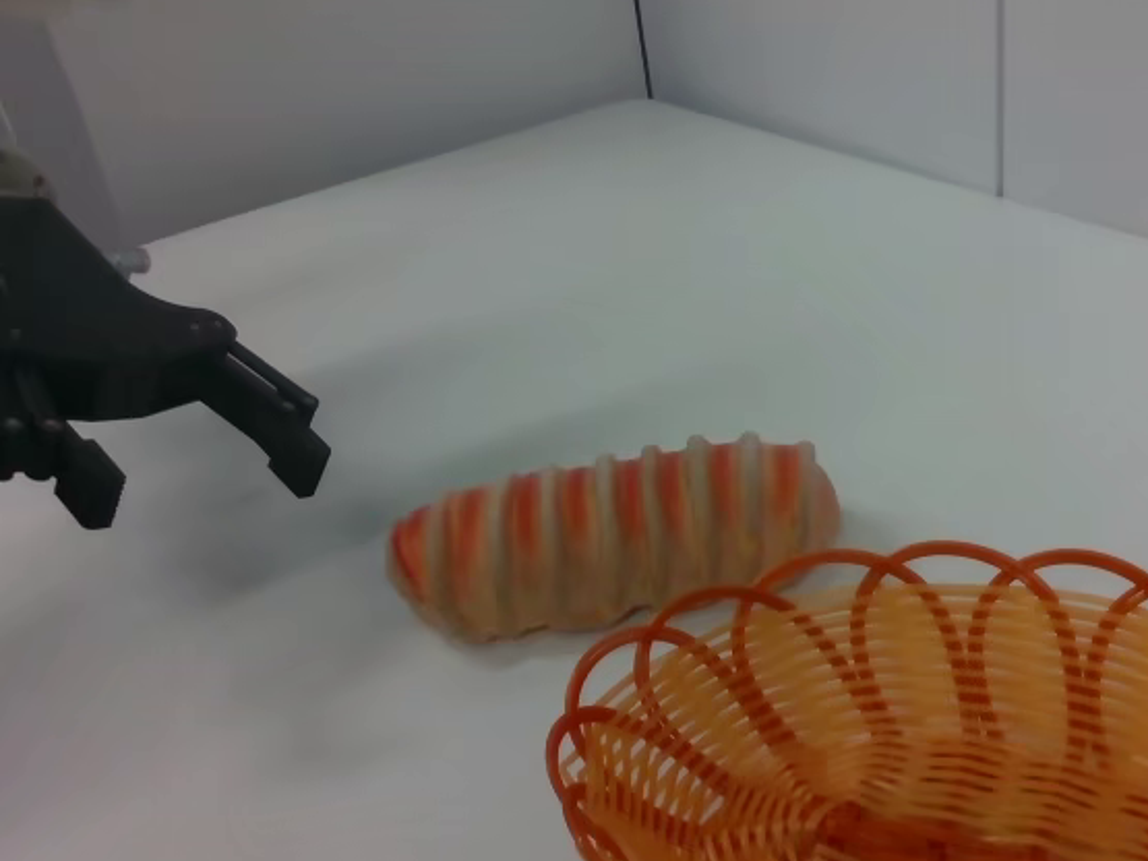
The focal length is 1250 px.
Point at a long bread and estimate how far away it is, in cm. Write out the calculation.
Pixel: (621, 522)
Endpoints: (396, 587), (834, 491)
Span in pixels = sqrt((834 - 396)^2 + (587 - 491)^2) = 448 px
Actual span: about 14.9 cm
Distance = focal length * actual span / span in pixels = 1250 * 14.9 / 448 = 41.6 cm
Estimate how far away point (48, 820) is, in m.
0.380
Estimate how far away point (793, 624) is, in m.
0.358
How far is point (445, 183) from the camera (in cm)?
91.7
